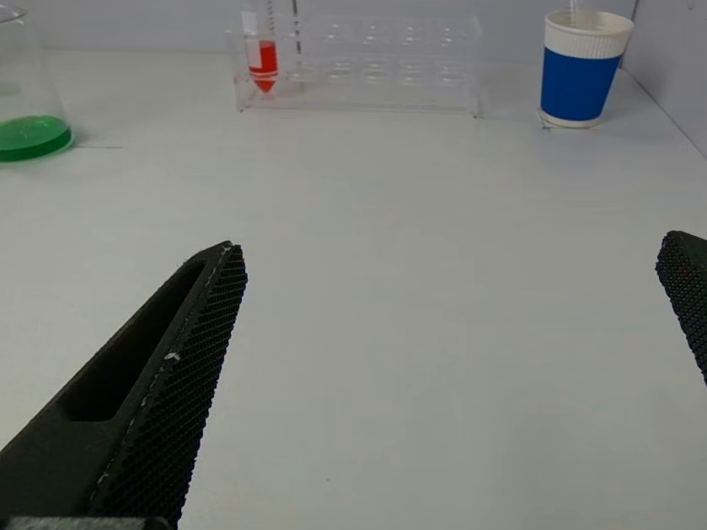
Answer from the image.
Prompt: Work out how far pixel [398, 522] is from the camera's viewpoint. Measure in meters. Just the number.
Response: 0.218

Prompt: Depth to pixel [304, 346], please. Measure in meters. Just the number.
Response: 0.298

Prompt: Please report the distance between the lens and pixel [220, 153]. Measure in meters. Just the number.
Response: 0.482

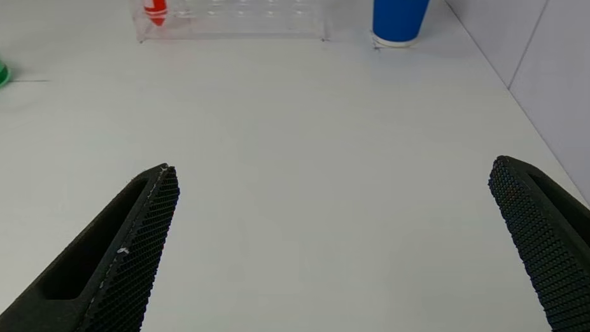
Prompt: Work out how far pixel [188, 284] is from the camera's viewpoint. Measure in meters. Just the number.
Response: 0.285

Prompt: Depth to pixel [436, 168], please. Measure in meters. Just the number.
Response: 0.372

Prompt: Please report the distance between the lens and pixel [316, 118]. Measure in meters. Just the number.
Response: 0.422

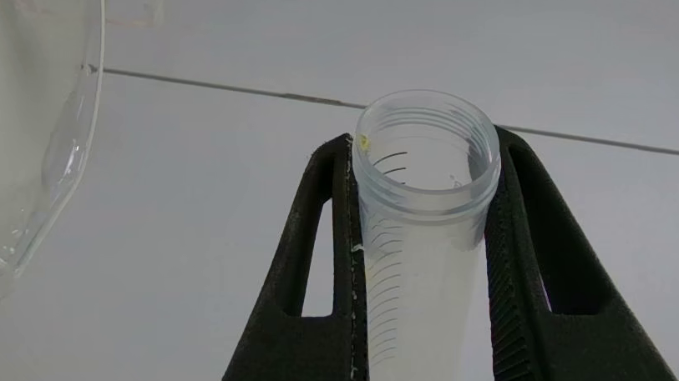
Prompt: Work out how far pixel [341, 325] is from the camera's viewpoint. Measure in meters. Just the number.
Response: 0.111

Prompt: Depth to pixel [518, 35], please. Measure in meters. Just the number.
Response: 0.476

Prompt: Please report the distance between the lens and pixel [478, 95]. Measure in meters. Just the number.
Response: 0.442

